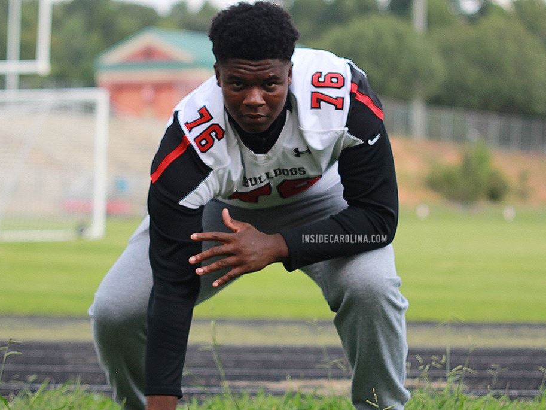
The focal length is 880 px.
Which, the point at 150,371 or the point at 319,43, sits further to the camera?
the point at 319,43

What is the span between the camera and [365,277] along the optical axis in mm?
3123

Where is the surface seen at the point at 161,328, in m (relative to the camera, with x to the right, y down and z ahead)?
(-0.38, 0.42, 2.96)

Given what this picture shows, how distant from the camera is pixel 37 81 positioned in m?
45.0

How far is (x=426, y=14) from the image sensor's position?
69963 mm

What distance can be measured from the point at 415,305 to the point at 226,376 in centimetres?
404

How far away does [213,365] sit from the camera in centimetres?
560

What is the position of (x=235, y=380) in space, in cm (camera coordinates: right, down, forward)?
(-21, 100, 500)

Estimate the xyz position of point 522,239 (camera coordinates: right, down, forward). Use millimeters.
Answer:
(5450, 756, 19234)

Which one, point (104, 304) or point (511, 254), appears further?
point (511, 254)

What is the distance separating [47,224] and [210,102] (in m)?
17.2

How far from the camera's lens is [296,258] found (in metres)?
3.04

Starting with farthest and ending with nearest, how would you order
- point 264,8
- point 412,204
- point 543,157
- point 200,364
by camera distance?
point 543,157, point 412,204, point 200,364, point 264,8

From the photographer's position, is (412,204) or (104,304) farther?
(412,204)

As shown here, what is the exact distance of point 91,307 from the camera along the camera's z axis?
3.44m

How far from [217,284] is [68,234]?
1494cm

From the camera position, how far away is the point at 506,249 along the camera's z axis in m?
16.2

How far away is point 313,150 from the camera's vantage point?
3077mm

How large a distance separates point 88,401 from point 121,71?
43365 millimetres

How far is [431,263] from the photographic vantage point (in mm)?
13362

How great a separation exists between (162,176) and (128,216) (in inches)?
909

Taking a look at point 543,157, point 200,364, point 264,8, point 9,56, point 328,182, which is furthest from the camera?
point 543,157

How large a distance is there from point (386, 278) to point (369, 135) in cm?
51
